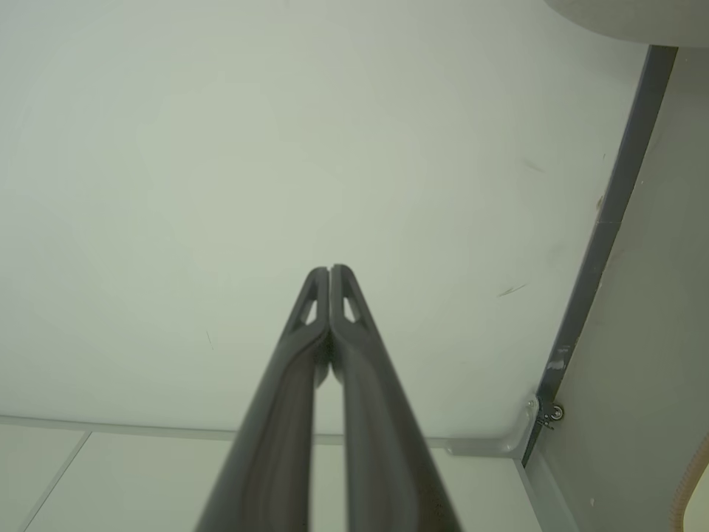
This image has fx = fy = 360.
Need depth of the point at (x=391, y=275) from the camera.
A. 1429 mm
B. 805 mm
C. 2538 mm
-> B. 805 mm
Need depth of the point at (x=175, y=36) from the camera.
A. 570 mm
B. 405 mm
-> A. 570 mm
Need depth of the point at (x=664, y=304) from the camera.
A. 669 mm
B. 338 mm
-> A. 669 mm
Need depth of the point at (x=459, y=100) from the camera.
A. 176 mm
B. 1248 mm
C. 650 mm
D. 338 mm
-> C. 650 mm
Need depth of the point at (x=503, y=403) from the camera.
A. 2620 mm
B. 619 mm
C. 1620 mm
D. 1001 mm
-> D. 1001 mm
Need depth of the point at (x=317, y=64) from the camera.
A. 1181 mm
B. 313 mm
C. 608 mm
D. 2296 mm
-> C. 608 mm
